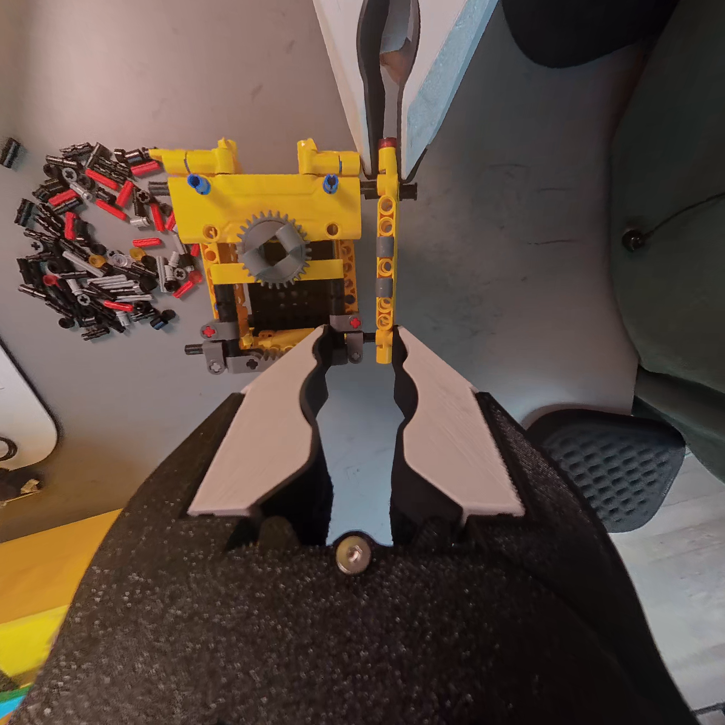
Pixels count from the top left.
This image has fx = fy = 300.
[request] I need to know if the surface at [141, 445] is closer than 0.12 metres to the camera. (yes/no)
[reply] No.
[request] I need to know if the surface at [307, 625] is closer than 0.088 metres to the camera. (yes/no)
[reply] Yes.
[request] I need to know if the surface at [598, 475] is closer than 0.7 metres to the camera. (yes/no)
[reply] Yes.
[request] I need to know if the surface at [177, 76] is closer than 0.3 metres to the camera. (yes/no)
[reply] Yes.
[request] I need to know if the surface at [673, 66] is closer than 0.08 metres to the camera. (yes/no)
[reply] No.
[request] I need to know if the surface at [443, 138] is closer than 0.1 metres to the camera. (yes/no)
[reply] No.
